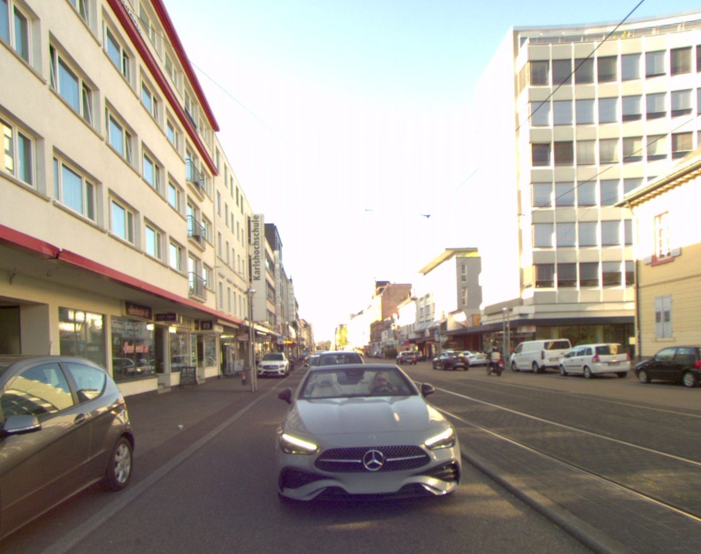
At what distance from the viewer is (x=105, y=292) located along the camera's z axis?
12437 millimetres

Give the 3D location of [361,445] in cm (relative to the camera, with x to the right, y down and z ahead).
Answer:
(9, 155, 413)

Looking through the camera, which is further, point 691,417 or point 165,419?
point 165,419

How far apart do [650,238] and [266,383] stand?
21.0 m

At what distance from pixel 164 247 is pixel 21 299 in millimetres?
10443

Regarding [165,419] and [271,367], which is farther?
[271,367]

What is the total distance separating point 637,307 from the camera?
2537cm

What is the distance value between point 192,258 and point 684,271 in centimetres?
2368

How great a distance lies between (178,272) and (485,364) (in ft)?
93.0

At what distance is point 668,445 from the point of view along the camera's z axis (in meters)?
7.10

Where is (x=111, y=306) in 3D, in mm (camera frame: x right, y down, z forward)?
(-7402, 942, 14358)

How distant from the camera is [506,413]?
11.0 meters

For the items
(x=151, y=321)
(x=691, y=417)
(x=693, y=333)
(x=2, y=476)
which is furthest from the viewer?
(x=693, y=333)

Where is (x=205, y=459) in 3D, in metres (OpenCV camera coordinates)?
(-2.40, 3.00, 7.31)

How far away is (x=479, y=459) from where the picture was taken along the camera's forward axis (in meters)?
6.43

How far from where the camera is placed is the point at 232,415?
12450 millimetres

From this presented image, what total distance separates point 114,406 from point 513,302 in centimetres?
3970

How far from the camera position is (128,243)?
673 inches

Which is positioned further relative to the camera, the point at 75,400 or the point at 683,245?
the point at 683,245

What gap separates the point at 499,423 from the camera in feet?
31.5

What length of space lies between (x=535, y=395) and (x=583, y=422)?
5799 millimetres

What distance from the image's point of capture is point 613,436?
25.8 ft

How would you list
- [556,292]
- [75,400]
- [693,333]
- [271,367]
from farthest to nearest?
[556,292] → [271,367] → [693,333] → [75,400]
